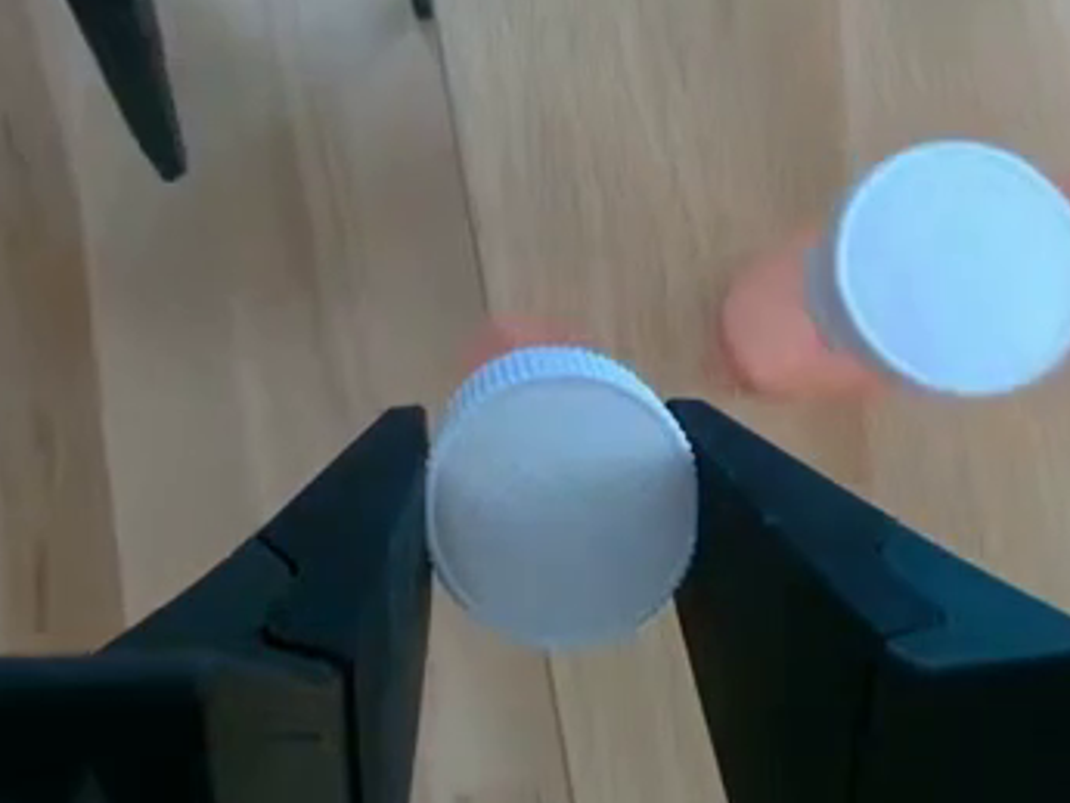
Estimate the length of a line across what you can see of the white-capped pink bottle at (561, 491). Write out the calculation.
True size ≈ 2.7 cm
Endpoints: (561, 348), (561, 649)
Apparent size = 649 - 348 = 301 px
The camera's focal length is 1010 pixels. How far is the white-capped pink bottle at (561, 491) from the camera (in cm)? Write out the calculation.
Depth = focal length · true size / apparent size = 1010 · 2.7 / 301 = 9.1 cm
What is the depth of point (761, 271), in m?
0.156
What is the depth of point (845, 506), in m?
0.079
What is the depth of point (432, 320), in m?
0.314
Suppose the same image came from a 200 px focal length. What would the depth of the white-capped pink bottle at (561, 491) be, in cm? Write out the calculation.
Depth = focal length · true size / apparent size = 200 · 2.7 / 301 = 1.8 cm
